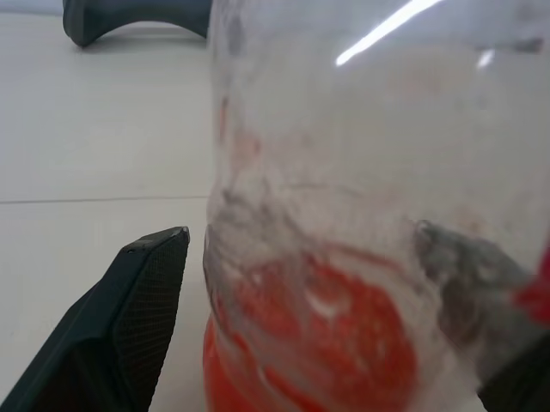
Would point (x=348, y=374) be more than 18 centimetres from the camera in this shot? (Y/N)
N
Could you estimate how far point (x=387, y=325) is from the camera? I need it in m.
Around 0.101 metres
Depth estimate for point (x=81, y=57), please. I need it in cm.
Around 33.3 centimetres
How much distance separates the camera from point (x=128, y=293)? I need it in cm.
Around 6.4 centimetres
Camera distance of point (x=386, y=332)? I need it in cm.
Around 9.8 centimetres
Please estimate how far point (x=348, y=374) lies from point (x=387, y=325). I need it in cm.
Around 1.9 centimetres
